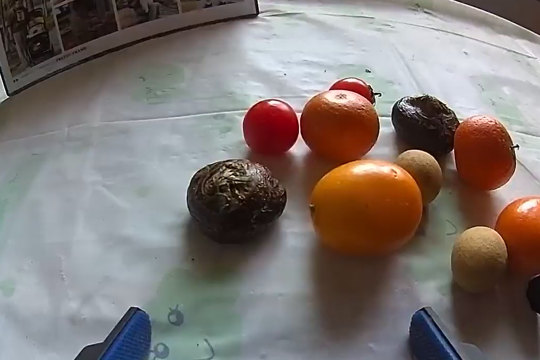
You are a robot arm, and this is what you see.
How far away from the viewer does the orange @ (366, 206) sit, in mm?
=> Approximately 111 mm
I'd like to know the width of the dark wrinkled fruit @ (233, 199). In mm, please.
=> Approximately 36 mm
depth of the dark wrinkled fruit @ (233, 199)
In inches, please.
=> Approximately 4.8 in
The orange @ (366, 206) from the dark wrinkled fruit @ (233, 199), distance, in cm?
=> Approximately 4.9 cm
